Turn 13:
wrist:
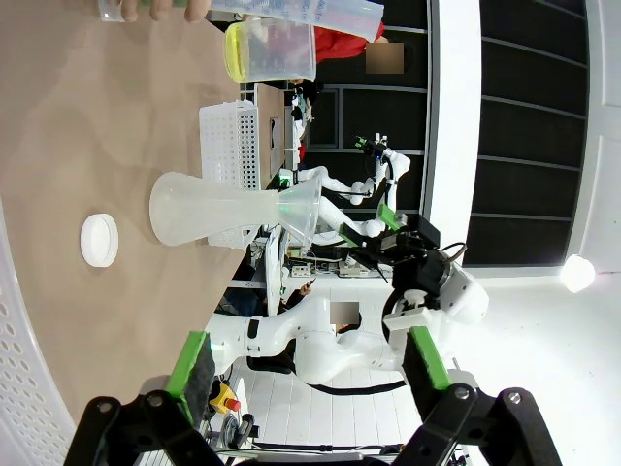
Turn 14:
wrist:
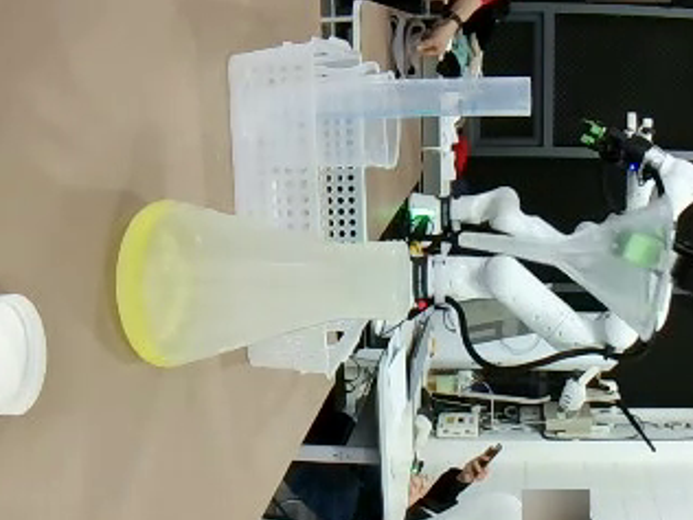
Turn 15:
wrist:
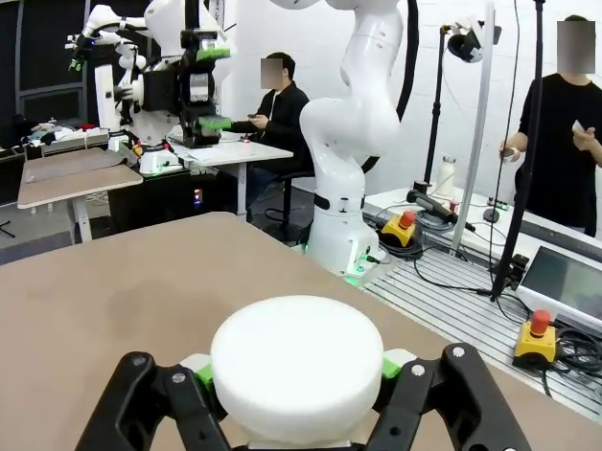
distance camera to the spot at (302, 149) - 7.7 ft
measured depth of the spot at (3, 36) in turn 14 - 1.1 ft
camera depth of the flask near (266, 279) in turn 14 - 1.5 ft
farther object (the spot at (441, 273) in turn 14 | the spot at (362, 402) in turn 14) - the spot at (362, 402) in turn 14
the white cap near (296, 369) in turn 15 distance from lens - 0.3 ft
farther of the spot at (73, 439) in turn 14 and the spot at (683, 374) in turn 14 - the spot at (683, 374) in turn 14
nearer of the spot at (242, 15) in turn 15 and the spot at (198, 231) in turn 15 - the spot at (198, 231) in turn 15
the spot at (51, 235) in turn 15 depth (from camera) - 8.4 ft
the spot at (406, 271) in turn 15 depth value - 2.8 ft
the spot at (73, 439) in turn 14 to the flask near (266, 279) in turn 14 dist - 0.5 ft
